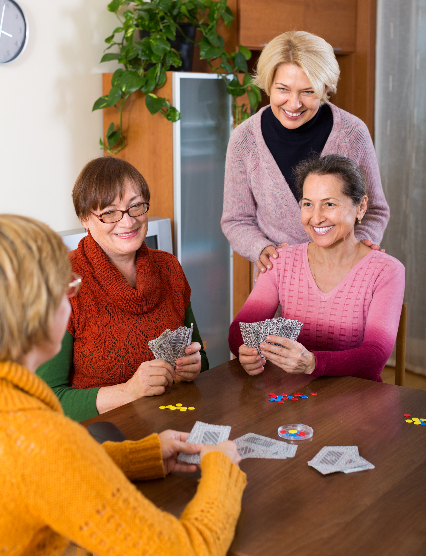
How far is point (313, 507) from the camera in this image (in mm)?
1019

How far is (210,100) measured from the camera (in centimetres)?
345

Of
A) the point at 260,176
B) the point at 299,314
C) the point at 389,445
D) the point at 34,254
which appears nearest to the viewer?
the point at 34,254

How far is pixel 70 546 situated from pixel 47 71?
237cm

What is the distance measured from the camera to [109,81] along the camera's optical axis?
335 centimetres

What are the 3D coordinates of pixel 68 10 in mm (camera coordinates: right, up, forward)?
(-800, 1481, 3154)

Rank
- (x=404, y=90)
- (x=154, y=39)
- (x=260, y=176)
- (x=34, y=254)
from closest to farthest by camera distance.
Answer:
(x=34, y=254) → (x=260, y=176) → (x=154, y=39) → (x=404, y=90)

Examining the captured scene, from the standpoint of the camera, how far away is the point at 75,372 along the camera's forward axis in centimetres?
171

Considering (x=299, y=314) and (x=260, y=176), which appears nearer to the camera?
(x=299, y=314)

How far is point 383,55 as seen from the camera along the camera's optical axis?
3.95m

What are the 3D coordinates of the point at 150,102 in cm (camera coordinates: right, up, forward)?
(-34, 97, 315)

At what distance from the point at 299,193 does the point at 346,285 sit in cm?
43

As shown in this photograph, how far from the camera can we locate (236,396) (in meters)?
1.53

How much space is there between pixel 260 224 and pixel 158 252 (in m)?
0.61

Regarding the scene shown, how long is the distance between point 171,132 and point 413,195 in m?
1.78

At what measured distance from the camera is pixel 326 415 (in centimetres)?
140

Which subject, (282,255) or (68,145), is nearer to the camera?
(282,255)

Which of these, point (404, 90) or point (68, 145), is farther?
point (404, 90)

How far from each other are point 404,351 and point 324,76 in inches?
45.4

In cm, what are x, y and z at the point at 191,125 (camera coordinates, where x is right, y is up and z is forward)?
(-13, 90, 336)

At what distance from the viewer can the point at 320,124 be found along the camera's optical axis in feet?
7.69

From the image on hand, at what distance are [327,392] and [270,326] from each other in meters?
0.25

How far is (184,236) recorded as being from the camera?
11.4 feet
